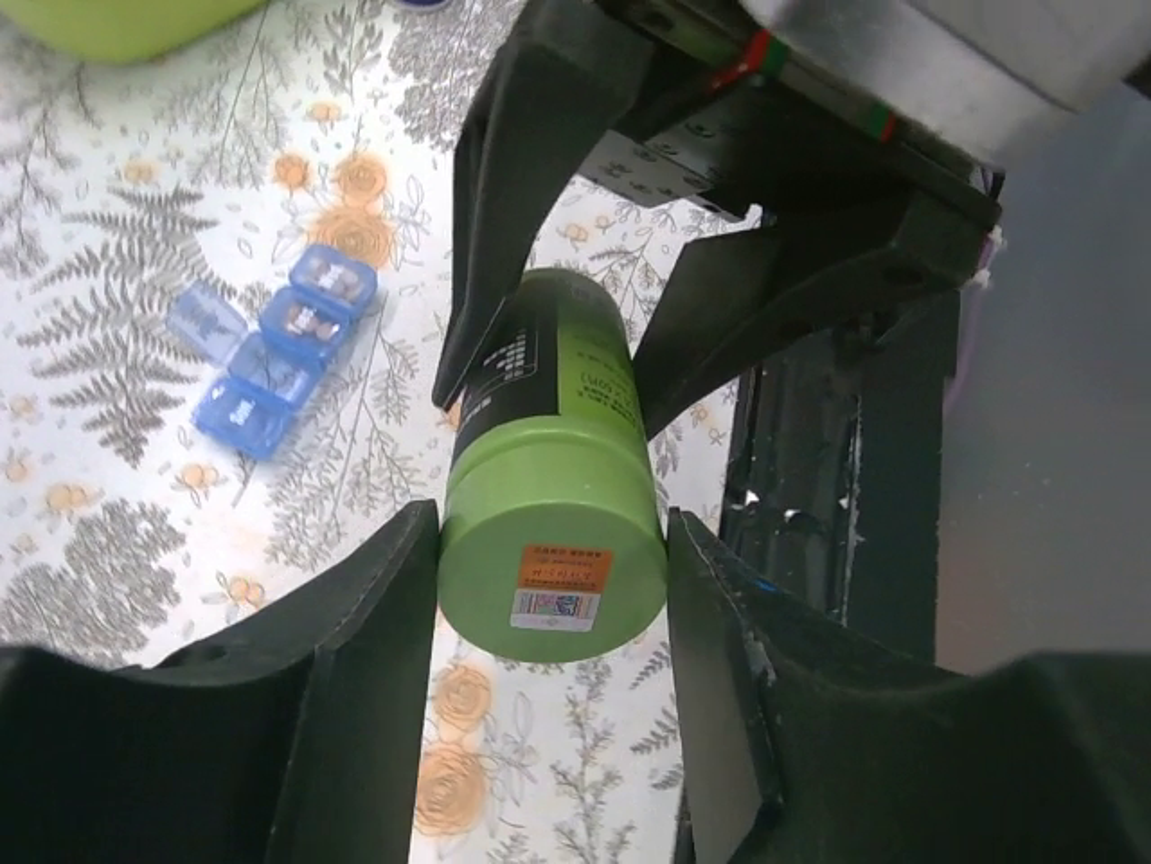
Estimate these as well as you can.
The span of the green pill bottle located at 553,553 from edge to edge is 4 cm.
